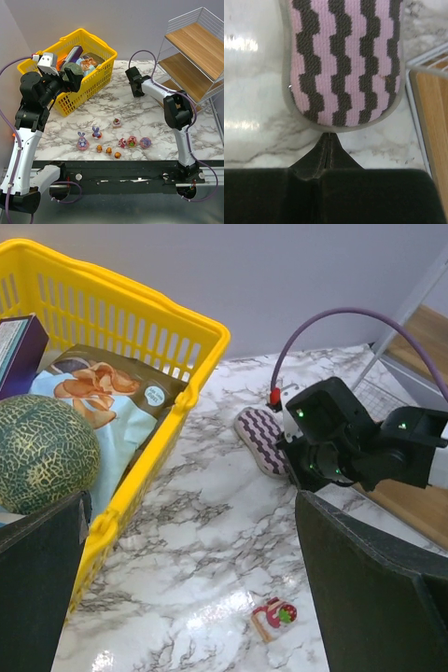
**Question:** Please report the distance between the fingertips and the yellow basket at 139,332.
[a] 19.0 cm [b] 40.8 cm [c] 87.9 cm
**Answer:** [b] 40.8 cm

